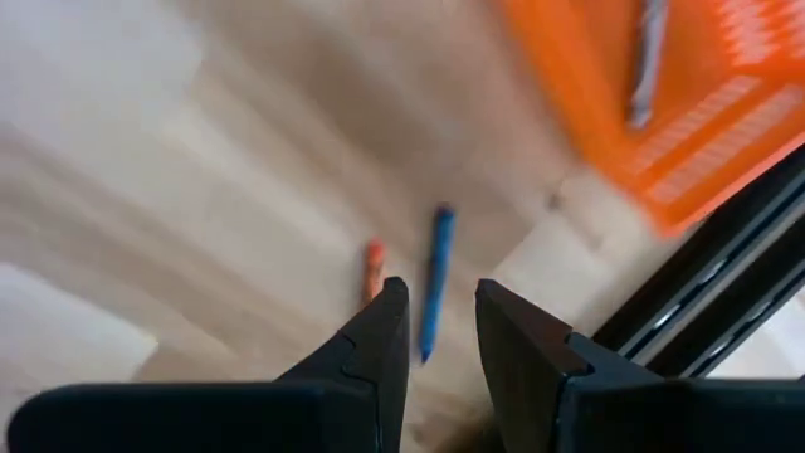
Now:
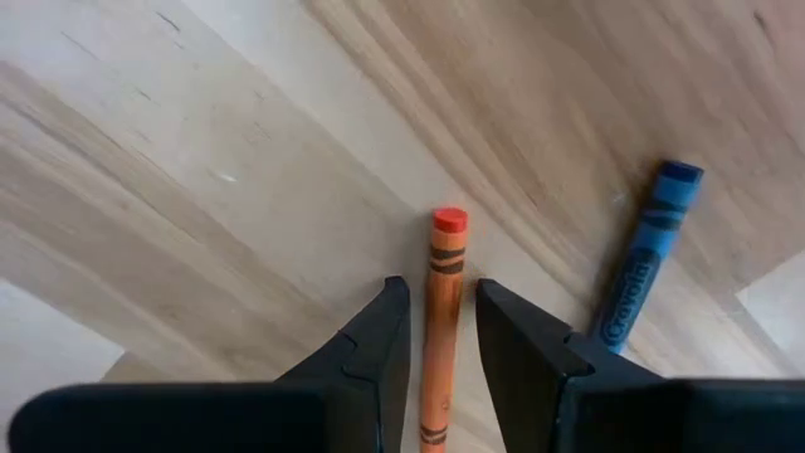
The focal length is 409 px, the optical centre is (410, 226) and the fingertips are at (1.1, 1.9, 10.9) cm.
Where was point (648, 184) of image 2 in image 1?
[435, 221]
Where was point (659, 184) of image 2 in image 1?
[439, 221]
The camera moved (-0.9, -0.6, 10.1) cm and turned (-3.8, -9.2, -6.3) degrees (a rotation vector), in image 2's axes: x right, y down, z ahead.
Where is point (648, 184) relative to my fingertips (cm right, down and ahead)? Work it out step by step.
In image 1: (435, 221)
Lens distortion: small
With the camera's turn undone = (435, 221) rotated by (3.8, 9.2, 6.3) degrees = (504, 200)
Shift in x = 504 - 648 = -144 px
Pixels from centre = 504 - 410 = 94 px
Depth = (focal length · move right - pixels from centre · move ahead) / shift = (409 · (-0.9) - 94 · 10.1) / (-144) = (-368.1 - 949.4) / (-144) = -1317.5 / (-144) = 9.1 cm
Right of the camera = (x - centre x) · depth / focal length = (648 - 410) · 9.1 / 409 = 5.3 cm
Down from the camera = (y - centre y) · depth / focal length = (184 - 226) · 9.1 / 409 = -0.9 cm
From the fingertips = (right, down, depth) - fingertips = (5.3, -0.9, 9.1) - (1.1, 1.9, 10.9) = (4.2, -2.8, -1.8) cm
Between the fingers? no
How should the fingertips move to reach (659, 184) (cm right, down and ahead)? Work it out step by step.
In image 1: (439, 221)
Lens distortion: small
With the camera's turn undone = (439, 221) rotated by (3.8, 9.2, 6.3) degrees = (508, 200)
Shift in x = 508 - 659 = -151 px
Pixels from centre = 508 - 410 = 98 px
Depth = (focal length · move right - pixels from centre · move ahead) / shift = (409 · (-0.9) - 98 · 10.1) / (-151) = (-368.1 - 989.8) / (-151) = -1357.9 / (-151) = 9.0 cm
Right of the camera = (x - centre x) · depth / focal length = (659 - 410) · 9.0 / 409 = 5.5 cm
Down from the camera = (y - centre y) · depth / focal length = (184 - 226) · 9.0 / 409 = -0.9 cm
From the fingertips = (right, down, depth) - fingertips = (5.5, -0.9, 9.0) - (1.1, 1.9, 10.9) = (4.4, -2.8, -1.9) cm
Between the fingers? no
